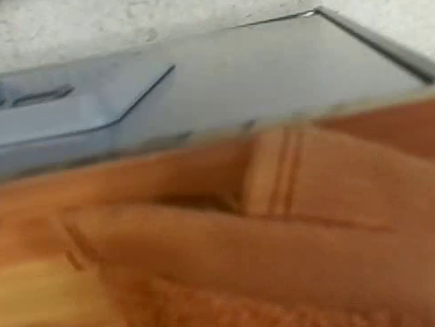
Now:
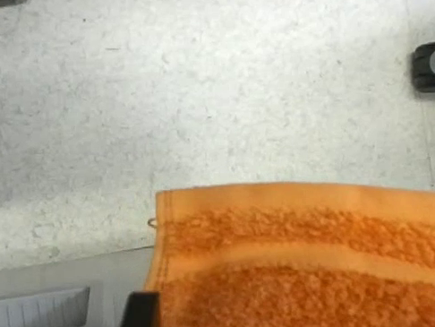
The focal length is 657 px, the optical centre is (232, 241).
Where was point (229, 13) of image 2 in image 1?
out of view
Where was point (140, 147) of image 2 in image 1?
out of view
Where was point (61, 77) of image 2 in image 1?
out of view
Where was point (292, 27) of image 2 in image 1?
out of view
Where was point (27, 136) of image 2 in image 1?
out of view
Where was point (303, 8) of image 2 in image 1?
out of view
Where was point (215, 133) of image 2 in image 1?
out of view
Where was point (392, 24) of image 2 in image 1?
out of view
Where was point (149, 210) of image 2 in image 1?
out of view
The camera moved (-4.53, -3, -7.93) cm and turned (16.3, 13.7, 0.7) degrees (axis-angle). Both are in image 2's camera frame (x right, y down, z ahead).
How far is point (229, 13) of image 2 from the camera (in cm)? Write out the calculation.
In image 1: out of view, so can't triangulate
Depth by eye ~ 77.1 cm
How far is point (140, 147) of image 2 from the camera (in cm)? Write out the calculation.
In image 1: out of view, so can't triangulate
Depth by eye ~ 76.9 cm
